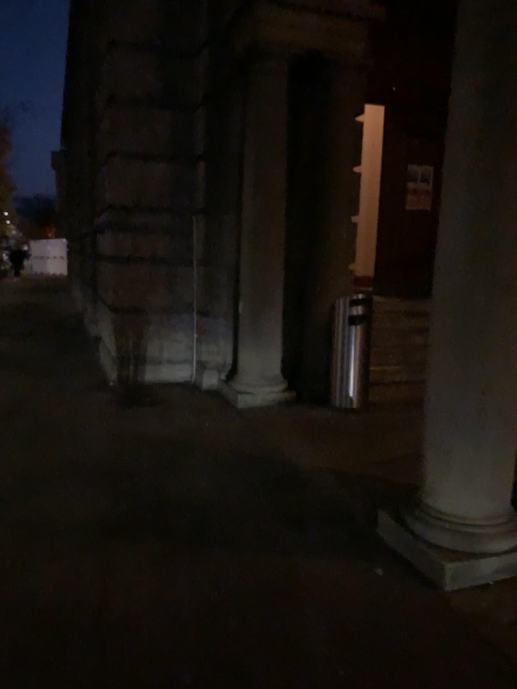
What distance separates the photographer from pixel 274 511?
315 cm

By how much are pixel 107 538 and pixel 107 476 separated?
0.79 meters

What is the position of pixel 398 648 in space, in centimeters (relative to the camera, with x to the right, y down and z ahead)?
(51, 112, 208)

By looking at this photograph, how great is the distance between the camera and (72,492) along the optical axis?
11.0 feet

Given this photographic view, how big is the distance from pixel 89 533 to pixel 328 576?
1.20 meters

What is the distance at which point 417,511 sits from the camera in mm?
2736

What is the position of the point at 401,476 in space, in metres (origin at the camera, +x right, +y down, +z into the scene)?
(0.92, 0.89, 3.69)

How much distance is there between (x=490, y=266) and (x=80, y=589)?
7.10ft

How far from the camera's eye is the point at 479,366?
2.48 m

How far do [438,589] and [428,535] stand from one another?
0.25 meters

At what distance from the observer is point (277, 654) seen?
2053 mm

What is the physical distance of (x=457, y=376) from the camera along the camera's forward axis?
8.38 ft

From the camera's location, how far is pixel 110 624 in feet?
7.18

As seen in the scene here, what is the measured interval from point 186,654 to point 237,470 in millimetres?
1702

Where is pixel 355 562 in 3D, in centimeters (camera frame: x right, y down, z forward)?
(45, 104, 265)

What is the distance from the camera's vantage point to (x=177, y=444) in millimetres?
4219

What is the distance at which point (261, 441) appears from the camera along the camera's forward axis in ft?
14.2
